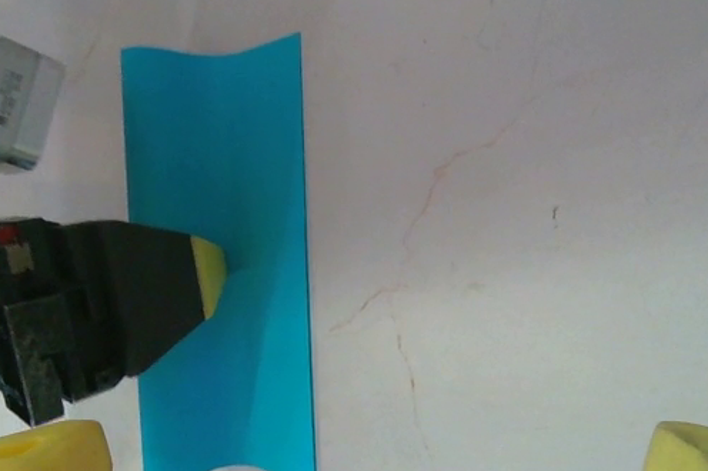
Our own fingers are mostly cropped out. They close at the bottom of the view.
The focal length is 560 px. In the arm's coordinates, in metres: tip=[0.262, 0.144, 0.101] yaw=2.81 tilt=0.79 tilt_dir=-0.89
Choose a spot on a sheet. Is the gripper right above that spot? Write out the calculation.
Sheet: at (251, 193)
Going straight down, the gripper lands at: (580, 349)
Gap right in the image ≈ -0.151 m
Gap up in the image ≈ 0.046 m
Image right, in the arm's axes = (cos(yaw), sin(yaw)) = (cos(2.81), sin(2.81)) = (-0.946, 0.326)
Image up, in the arm's axes = (-sin(yaw), cos(yaw)) = (-0.326, -0.946)
Move = gap right × image right + gap up × image up = -0.151 × (-0.946, 0.326) + 0.046 × (-0.326, -0.946) = (0.128, -0.093) m
Target = tip + move = (0.262, 0.144) + (0.128, -0.093) = (0.390, 0.051) m
Distance to move = √(0.128² + (-0.093)²) = 0.158 m
Lined up (within 0.02 m)? 0.158 ≥ 0.02, so no
